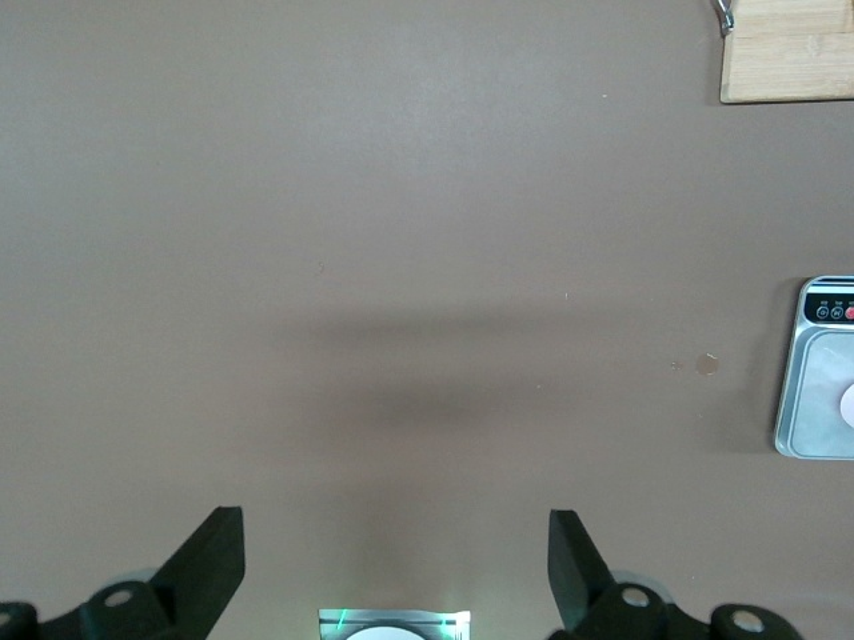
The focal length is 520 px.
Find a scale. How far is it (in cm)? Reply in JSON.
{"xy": [817, 400], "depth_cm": 53.9}
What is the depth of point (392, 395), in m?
0.589
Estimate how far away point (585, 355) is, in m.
0.570
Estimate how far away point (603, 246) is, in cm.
54.0
